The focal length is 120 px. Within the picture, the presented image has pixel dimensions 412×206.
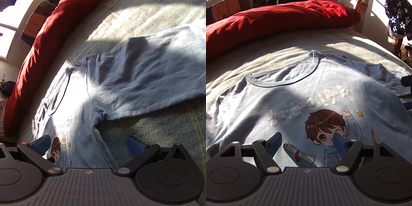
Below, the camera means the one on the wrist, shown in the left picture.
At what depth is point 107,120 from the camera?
178 mm

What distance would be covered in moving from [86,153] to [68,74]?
0.232m

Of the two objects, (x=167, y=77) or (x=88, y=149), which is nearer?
(x=167, y=77)

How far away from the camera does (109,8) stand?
1.008 ft

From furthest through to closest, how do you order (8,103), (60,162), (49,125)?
(8,103)
(49,125)
(60,162)

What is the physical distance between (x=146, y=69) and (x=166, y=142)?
10.2cm

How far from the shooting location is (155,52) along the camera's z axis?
0.509 ft

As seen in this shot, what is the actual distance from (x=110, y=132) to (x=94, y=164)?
0.057m

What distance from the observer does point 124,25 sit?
0.230 meters

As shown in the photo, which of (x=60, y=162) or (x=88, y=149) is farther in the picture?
(x=60, y=162)

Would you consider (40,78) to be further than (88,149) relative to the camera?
Yes

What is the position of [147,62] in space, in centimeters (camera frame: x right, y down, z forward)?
(6.7, -6.0, 16.1)

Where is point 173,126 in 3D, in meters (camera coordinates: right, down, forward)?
(0.081, 0.025, 0.116)

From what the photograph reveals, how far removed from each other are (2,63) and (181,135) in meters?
2.937

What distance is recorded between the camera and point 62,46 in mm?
507

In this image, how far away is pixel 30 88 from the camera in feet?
2.081

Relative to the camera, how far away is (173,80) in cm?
12.8

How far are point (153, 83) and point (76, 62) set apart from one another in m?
0.248

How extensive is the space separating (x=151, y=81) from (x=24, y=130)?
0.859 meters

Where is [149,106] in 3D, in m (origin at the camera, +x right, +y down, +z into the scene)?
(0.059, 0.004, 0.141)

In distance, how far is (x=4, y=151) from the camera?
0.184ft

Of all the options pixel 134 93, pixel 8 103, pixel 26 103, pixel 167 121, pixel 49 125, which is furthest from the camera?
pixel 8 103

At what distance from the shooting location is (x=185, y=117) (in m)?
0.108
